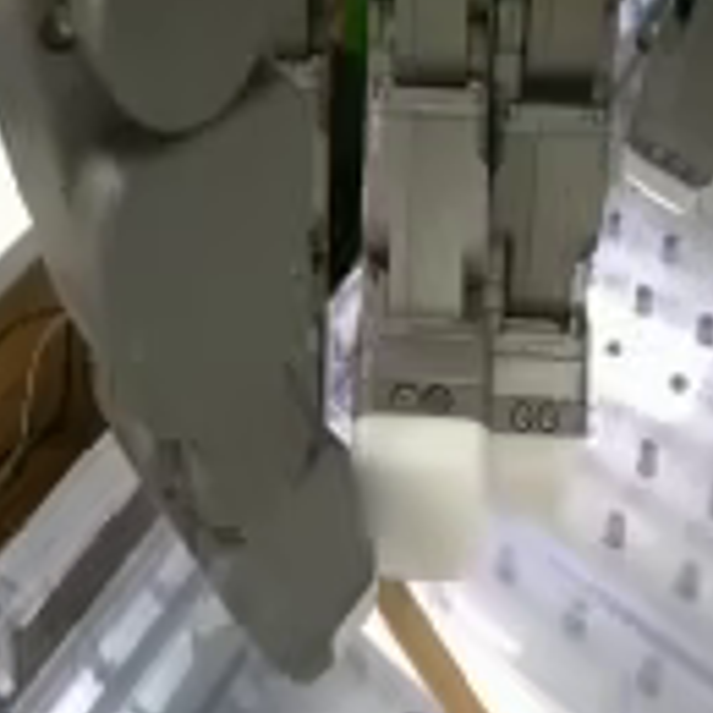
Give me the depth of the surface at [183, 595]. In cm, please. about 26.8 centimetres
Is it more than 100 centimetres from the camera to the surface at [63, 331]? yes
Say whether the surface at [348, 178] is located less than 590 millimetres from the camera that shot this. no
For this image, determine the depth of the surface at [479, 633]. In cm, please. about 24.0 centimetres
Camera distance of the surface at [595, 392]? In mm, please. about 278 millimetres
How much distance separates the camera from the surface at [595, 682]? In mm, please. about 226 millimetres
